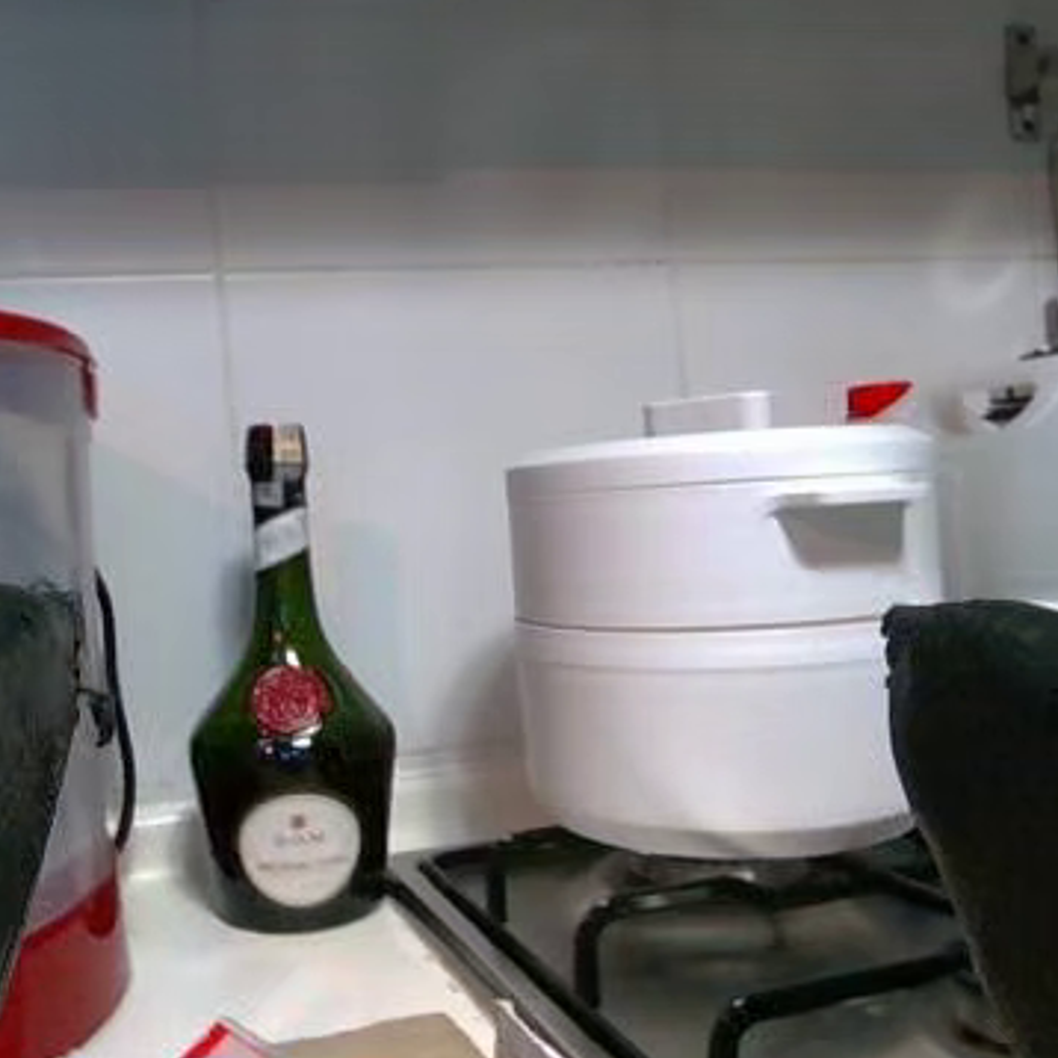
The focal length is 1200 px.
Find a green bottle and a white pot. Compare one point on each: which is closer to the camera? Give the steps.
Green bottle: at (291, 760), depth ≈ 55.1 cm
White pot: at (752, 616), depth ≈ 46.8 cm
Compare the depths: 46.8 < 55.1
Answer: white pot
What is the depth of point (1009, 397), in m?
0.632
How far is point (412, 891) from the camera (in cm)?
58.3
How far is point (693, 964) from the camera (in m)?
0.448
